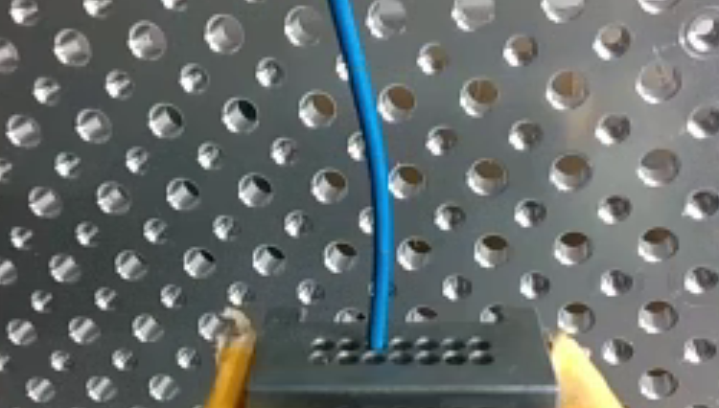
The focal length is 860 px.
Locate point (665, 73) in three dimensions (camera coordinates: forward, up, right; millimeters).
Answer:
(196, 30, 69)

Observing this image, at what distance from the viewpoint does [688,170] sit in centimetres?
20.3

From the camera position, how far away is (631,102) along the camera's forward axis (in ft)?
0.66

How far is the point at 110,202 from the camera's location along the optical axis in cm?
23.7

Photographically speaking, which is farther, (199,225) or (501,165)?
(199,225)

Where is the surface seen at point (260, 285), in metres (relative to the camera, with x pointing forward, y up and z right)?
(0.237, -0.023, -0.027)

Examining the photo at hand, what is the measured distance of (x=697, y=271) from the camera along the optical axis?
0.704ft

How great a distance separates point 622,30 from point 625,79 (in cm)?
1.1

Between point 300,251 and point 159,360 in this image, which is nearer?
point 300,251

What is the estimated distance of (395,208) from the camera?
0.724 ft

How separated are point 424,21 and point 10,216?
0.419 ft

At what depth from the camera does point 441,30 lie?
202 mm

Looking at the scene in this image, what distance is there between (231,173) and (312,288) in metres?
0.04

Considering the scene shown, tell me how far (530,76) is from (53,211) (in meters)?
0.13

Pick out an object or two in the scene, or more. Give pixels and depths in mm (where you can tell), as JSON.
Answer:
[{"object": "perforated metal table", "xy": [708, 170], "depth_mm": 202}, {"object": "thin blue cable", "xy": [378, 162]}]

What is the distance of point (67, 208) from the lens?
23.9 centimetres

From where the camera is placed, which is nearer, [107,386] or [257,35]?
[257,35]

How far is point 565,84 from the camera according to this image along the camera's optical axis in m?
0.20
